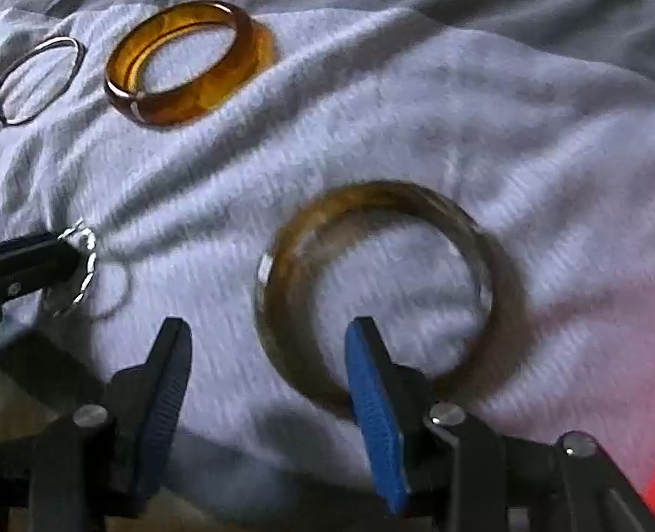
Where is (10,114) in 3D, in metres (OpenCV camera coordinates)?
(-0.178, -0.082, 0.203)

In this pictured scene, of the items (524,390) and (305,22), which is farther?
(305,22)

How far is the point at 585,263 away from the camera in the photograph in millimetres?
139

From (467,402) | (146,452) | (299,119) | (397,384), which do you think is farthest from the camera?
(299,119)

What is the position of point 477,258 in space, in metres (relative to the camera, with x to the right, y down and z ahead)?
(0.048, -0.002, 0.141)

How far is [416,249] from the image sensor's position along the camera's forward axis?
14.7 centimetres

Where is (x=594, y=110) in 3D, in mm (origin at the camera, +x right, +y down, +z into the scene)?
(110, -58, 155)

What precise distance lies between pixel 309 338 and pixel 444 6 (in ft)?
0.50

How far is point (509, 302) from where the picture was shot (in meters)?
0.14

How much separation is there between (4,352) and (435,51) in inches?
8.72

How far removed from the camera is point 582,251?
0.14m

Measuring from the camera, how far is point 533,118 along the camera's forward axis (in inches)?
6.20

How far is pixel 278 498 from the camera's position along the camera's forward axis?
4.88 inches

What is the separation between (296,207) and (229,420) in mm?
74

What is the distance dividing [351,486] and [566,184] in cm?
12.3

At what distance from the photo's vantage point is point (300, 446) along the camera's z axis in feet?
0.42

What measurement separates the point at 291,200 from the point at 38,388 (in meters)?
0.12

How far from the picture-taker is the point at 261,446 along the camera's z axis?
0.13 m

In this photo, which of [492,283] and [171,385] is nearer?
[171,385]

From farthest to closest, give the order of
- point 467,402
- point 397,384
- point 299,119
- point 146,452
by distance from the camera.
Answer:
1. point 299,119
2. point 467,402
3. point 397,384
4. point 146,452

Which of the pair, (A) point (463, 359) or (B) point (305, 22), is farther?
(B) point (305, 22)

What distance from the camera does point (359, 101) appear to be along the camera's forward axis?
0.17m

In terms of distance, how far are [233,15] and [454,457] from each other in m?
0.20
